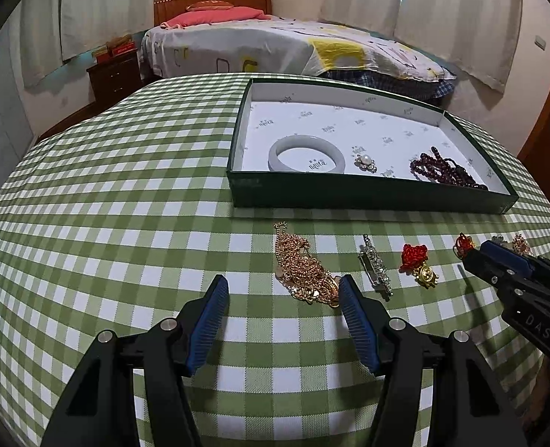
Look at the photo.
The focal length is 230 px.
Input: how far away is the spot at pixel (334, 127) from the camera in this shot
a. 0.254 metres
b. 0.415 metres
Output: a. 0.254 metres
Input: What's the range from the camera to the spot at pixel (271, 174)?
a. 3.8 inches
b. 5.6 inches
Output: b. 5.6 inches
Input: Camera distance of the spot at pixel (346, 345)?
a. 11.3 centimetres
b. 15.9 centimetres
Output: a. 11.3 centimetres
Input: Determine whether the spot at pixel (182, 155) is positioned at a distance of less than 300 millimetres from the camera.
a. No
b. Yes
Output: b. Yes
